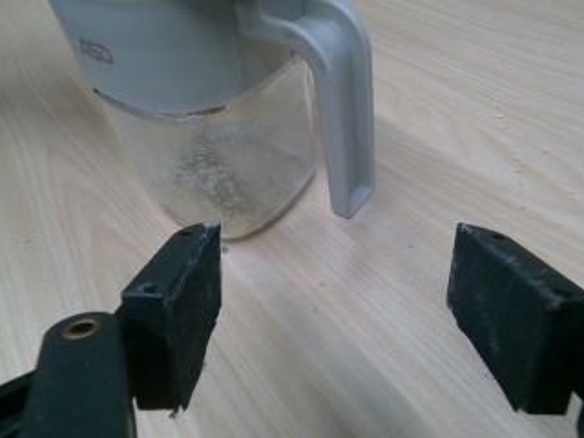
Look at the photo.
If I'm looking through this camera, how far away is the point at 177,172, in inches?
6.1 in.
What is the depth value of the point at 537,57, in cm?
25.7 cm.
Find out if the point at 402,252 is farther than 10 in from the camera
No.
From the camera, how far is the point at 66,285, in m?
0.172 m.
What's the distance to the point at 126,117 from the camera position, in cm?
14.0 cm.
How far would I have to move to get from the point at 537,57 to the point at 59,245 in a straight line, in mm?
304 mm.
